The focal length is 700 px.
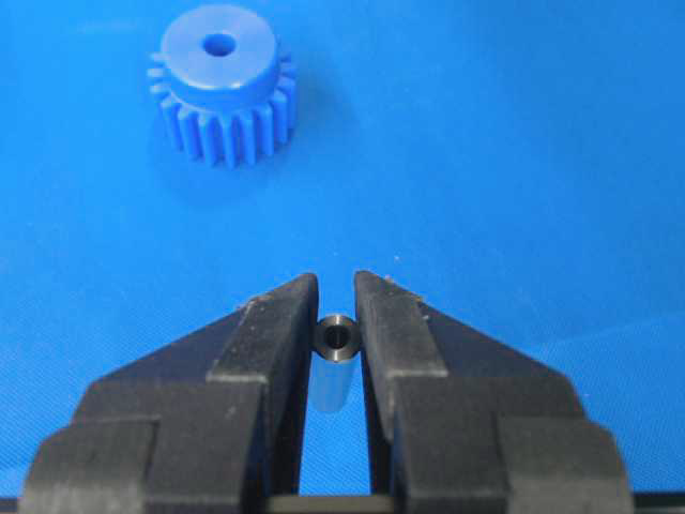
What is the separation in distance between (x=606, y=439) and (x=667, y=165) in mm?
292

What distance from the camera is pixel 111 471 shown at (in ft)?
0.255

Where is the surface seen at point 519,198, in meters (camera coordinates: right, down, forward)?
(0.083, -0.031, 0.318)

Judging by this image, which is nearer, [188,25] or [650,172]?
[188,25]

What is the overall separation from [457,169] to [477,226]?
0.032m

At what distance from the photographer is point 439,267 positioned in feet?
0.976

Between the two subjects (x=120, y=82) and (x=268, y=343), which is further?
(x=120, y=82)

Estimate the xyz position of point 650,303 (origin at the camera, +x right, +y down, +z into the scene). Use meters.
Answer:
(0.132, 0.016, 0.294)

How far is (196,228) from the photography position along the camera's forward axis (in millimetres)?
300

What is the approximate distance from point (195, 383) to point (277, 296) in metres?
0.050

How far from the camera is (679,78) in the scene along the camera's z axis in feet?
1.188

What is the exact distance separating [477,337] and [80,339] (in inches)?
7.97

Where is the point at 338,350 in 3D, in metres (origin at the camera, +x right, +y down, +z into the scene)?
(0.000, 0.018, 0.146)

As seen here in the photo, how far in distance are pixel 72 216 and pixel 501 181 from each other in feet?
0.630

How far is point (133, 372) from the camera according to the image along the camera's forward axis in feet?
0.308

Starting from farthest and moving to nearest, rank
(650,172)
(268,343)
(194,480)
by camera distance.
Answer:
(650,172), (268,343), (194,480)

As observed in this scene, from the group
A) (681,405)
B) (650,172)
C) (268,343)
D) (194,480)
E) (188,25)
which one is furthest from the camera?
(650,172)

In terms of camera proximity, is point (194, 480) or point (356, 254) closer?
point (194, 480)

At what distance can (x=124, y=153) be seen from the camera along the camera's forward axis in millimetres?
317

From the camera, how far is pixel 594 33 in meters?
0.375

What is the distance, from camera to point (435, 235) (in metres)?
0.305

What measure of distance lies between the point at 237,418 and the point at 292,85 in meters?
0.242

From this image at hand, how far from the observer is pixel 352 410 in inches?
10.39
